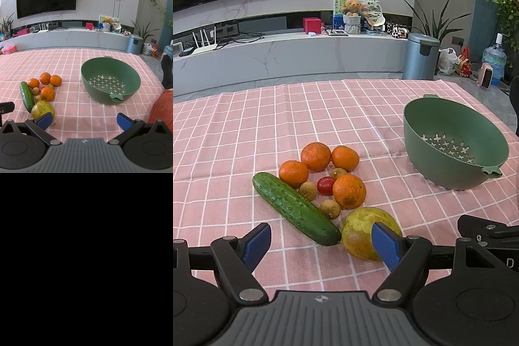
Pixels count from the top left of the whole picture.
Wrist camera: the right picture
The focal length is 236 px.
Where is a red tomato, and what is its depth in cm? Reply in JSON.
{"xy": [325, 185], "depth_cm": 32.9}
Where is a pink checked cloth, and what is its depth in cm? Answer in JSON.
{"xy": [194, 137], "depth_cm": 45.7}
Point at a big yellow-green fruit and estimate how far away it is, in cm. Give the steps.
Pixel: (361, 227)
Endpoints: (350, 254), (386, 211)
Span in pixels = √((386 - 350)² + (254 - 211)²) = 56 px
Actual span ≈ 6.1 cm
Depth = focal length · actual span / span in pixels = 236 · 6.1 / 56 = 25.7 cm
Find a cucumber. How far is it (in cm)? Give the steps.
Pixel: (294, 208)
Endpoints: (286, 220), (305, 198)
Span in pixels = √((305 - 286)² + (220 - 198)²) = 29 px
Actual span ≈ 3.6 cm
Depth = focal length · actual span / span in pixels = 236 · 3.6 / 29 = 29.3 cm
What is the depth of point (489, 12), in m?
1.61
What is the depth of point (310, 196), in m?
0.32
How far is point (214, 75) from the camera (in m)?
1.56
